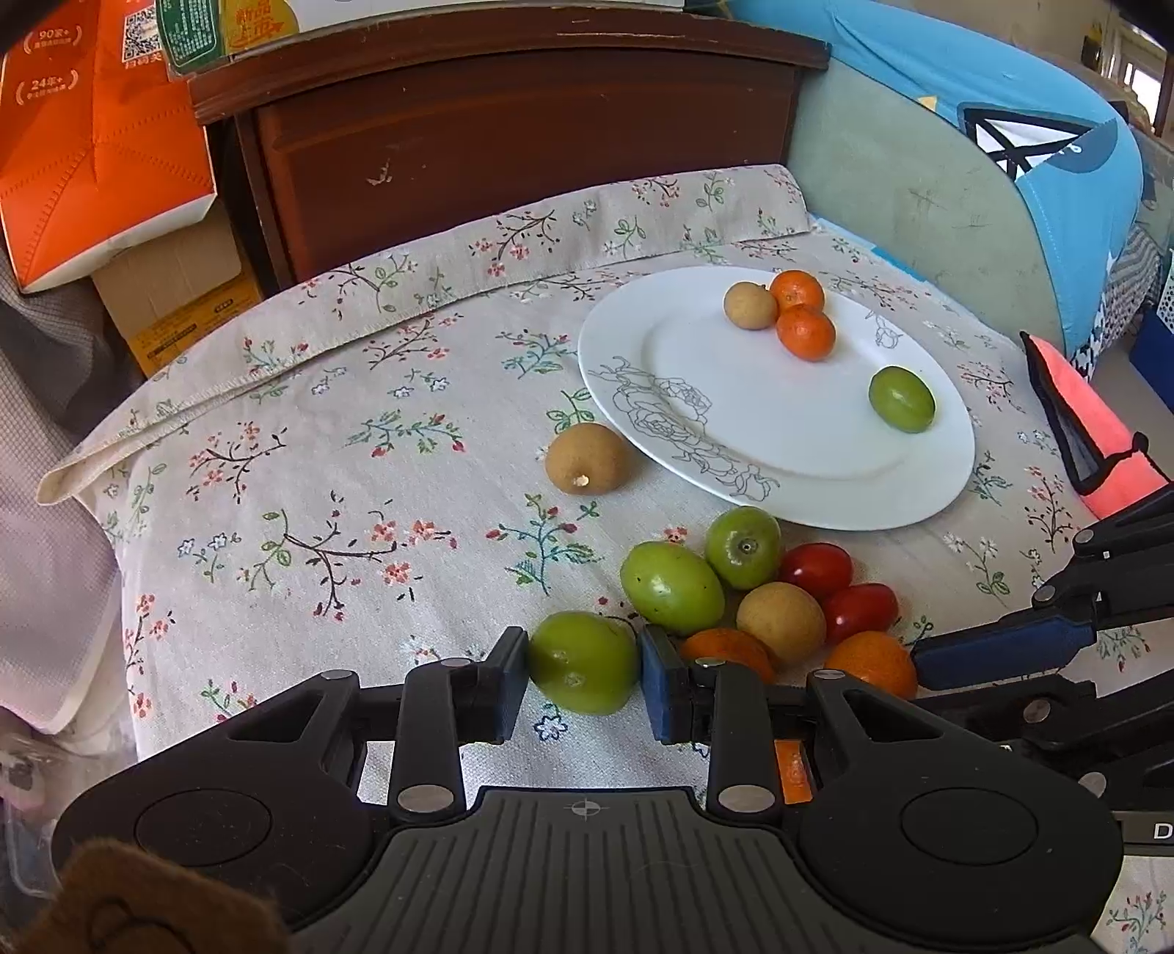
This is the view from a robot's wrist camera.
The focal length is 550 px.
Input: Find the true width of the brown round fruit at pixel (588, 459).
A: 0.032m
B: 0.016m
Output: A
